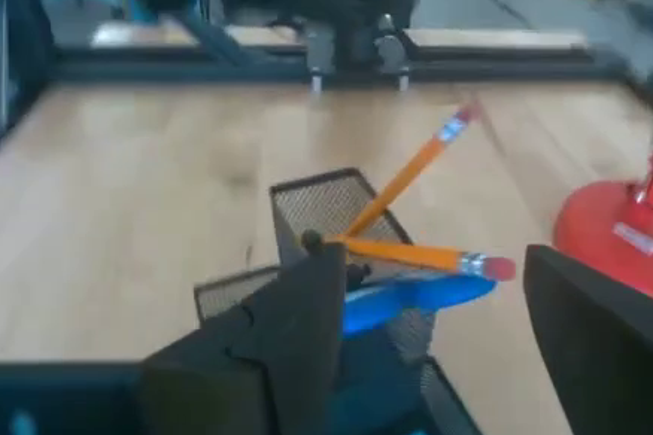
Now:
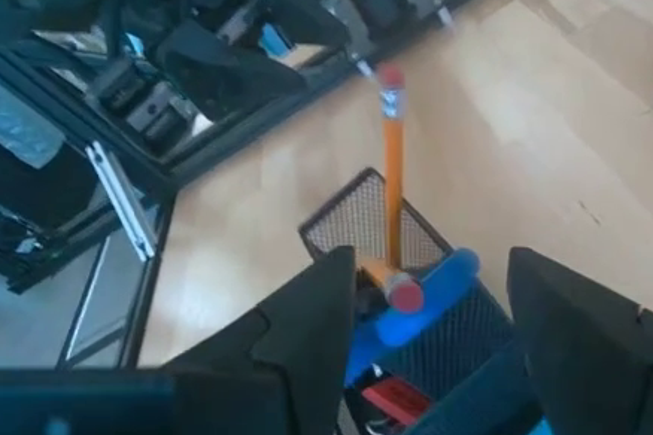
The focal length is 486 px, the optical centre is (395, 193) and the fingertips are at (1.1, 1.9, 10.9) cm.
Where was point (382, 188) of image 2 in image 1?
[359, 191]
